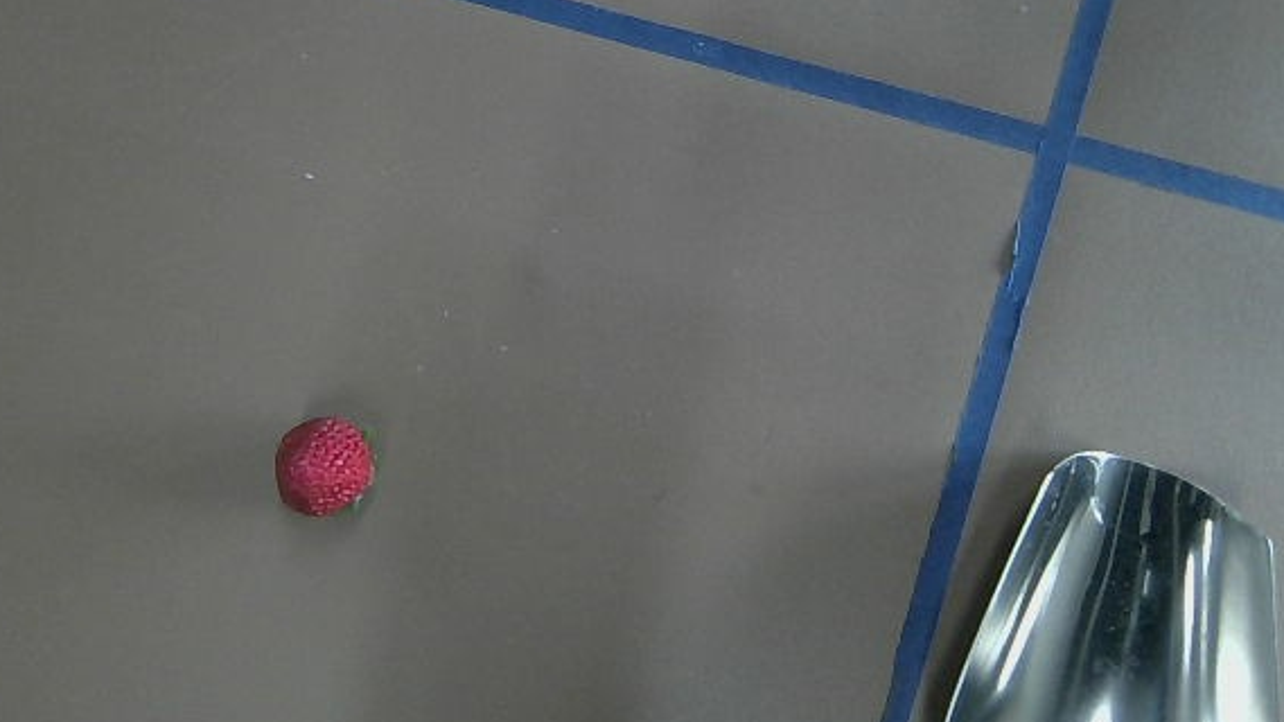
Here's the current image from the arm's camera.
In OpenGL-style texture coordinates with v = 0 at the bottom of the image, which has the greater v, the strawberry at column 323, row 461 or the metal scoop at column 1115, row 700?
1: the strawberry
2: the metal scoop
1
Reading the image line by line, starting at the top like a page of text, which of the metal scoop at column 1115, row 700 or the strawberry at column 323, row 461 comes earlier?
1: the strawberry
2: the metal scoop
1
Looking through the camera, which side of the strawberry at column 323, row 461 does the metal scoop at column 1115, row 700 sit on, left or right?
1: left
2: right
2
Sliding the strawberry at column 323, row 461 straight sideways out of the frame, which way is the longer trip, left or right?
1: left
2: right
2
